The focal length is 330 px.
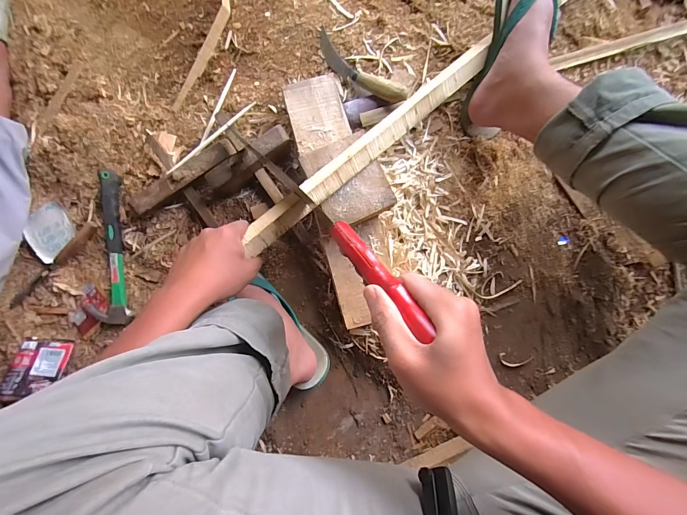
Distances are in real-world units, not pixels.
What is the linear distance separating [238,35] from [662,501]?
0.768m

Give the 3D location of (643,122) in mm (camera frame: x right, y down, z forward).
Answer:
(328, -148, 362)

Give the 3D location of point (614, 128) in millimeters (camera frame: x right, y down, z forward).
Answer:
(309, -147, 377)

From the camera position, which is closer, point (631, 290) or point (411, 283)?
point (411, 283)

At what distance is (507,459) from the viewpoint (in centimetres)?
22.8

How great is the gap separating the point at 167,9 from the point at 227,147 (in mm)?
293

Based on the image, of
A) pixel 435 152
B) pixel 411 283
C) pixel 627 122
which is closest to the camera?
pixel 411 283

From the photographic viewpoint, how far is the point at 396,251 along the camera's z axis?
22.07 inches

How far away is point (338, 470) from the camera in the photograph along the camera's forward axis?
0.286 metres

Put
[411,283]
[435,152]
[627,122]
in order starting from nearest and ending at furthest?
[411,283] → [627,122] → [435,152]

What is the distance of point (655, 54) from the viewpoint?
613mm

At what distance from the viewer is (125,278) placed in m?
0.573

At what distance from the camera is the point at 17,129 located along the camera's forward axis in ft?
1.834

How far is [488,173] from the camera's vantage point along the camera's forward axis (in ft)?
1.865

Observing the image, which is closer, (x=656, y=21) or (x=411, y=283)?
(x=411, y=283)

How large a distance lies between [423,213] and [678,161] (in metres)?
0.309

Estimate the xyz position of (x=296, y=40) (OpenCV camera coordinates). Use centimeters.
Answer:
(-8.3, -38.3, 58.2)

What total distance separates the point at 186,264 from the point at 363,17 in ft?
1.728

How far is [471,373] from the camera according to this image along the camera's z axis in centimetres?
23.8

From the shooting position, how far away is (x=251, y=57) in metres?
0.584

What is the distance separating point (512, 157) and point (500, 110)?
0.126 m

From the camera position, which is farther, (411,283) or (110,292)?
(110,292)

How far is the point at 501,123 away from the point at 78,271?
748mm
